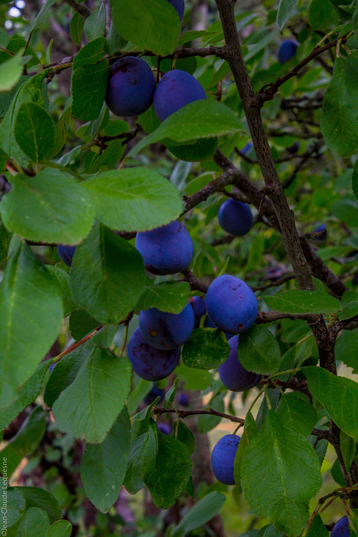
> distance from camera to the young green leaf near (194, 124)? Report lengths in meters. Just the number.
0.259
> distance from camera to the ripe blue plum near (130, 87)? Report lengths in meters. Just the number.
0.319
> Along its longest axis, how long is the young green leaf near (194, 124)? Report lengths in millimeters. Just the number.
48
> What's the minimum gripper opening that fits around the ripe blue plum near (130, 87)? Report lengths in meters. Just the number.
0.025
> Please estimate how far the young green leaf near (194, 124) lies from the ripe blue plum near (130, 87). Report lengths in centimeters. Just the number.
7.5
